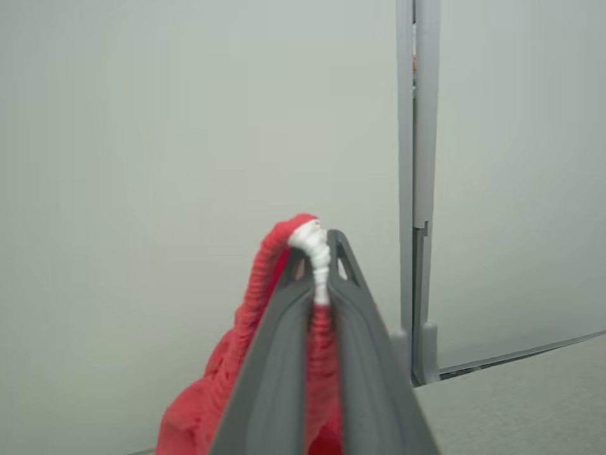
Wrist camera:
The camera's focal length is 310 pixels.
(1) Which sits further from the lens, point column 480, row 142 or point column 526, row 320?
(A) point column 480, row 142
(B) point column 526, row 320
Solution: B
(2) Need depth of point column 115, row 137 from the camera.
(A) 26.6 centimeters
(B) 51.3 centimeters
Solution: B
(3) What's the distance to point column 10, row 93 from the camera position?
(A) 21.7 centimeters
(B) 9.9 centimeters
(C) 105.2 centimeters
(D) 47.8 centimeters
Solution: D
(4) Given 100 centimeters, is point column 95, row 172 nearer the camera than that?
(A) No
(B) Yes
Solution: B
